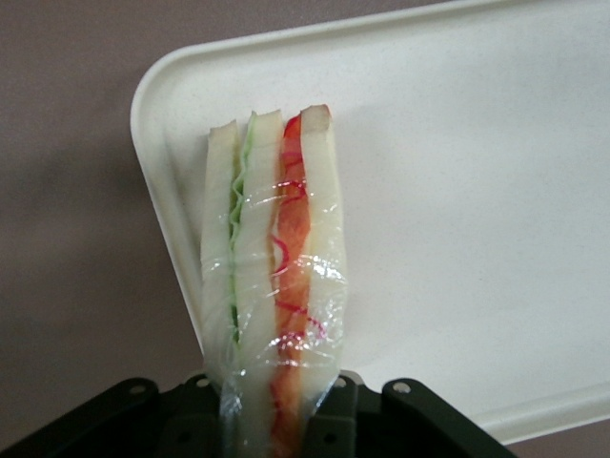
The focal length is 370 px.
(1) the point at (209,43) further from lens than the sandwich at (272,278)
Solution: yep
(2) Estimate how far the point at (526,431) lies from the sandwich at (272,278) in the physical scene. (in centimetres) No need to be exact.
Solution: 26 cm
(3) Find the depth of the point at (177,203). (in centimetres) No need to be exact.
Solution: 18 cm
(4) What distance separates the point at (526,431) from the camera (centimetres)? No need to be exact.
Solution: 26 cm
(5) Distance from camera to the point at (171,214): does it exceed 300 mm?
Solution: nope
